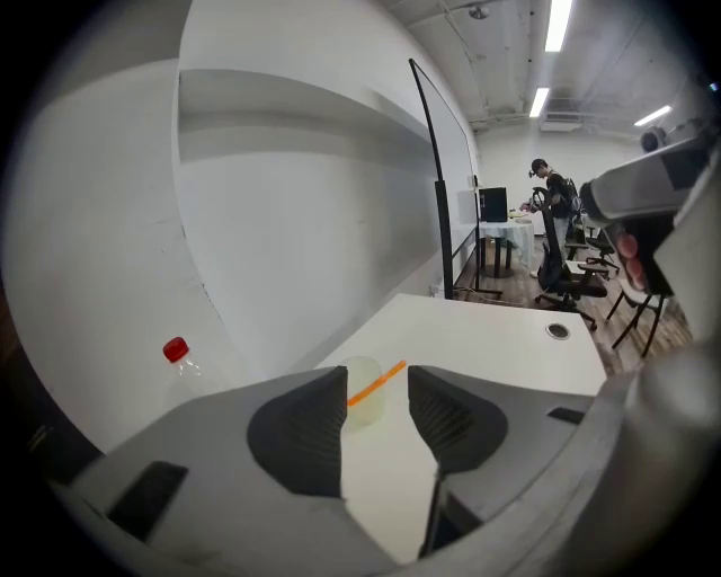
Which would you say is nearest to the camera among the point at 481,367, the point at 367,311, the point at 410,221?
the point at 481,367

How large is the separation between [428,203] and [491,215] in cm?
144.1

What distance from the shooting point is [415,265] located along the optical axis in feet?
3.33

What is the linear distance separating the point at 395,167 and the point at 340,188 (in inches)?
16.93

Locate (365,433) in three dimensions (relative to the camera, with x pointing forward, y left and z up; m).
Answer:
(0.225, 0.001, -0.238)

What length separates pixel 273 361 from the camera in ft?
1.45

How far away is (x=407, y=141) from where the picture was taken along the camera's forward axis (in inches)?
32.21

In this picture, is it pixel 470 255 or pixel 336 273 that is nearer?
pixel 336 273

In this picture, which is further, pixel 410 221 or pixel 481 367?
pixel 410 221

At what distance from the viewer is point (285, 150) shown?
0.39 m

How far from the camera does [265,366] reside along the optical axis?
1.388ft

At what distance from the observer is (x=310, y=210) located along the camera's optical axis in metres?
0.48

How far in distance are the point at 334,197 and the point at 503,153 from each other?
4053mm

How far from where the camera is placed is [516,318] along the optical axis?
0.35 meters

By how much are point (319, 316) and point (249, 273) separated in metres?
0.26

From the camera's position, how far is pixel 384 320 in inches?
19.24

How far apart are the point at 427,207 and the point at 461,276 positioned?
1.42 meters

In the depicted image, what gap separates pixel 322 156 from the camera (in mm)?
475

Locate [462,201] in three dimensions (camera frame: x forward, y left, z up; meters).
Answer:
(0.810, -0.533, 0.472)

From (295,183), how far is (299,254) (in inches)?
8.32

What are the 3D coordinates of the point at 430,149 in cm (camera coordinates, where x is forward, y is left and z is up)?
(107.0, -50.7, 107.4)

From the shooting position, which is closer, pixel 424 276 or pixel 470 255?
pixel 424 276

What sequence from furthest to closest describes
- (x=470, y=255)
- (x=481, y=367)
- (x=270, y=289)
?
(x=470, y=255) > (x=270, y=289) > (x=481, y=367)
